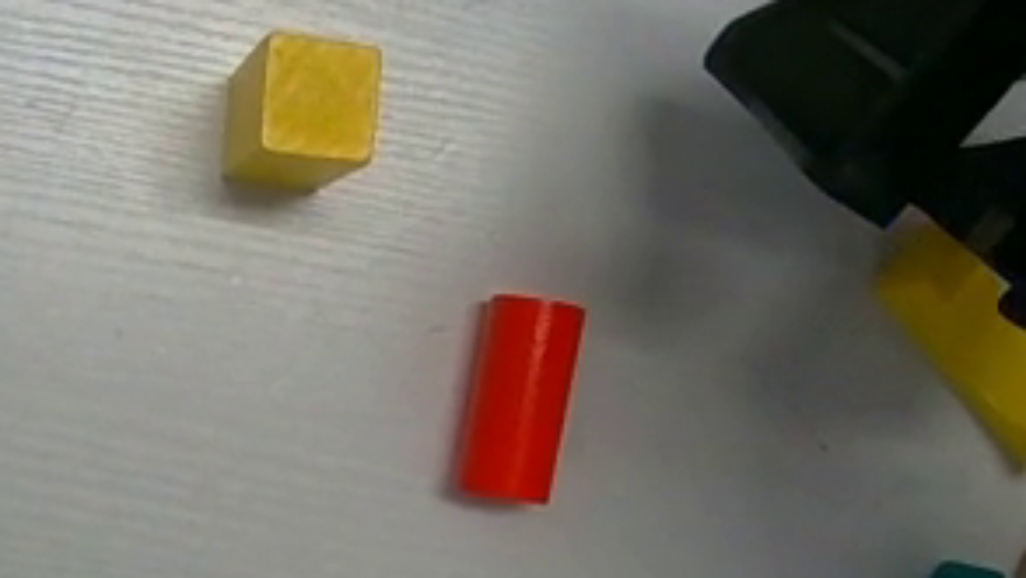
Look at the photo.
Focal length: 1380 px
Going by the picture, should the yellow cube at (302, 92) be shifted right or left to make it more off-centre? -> Left
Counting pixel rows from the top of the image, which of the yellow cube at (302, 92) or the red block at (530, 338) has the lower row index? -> The yellow cube
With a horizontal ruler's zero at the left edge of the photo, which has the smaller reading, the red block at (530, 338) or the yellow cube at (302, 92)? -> The yellow cube
